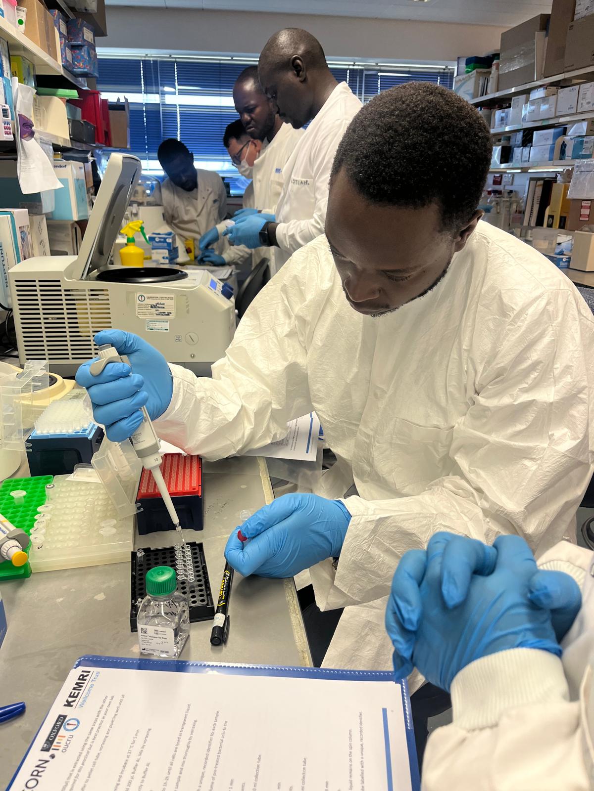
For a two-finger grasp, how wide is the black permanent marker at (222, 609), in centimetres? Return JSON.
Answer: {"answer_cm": 1.2}
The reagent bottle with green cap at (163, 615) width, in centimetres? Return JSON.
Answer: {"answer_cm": 5.7}
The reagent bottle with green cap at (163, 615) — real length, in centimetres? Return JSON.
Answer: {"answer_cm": 9.9}
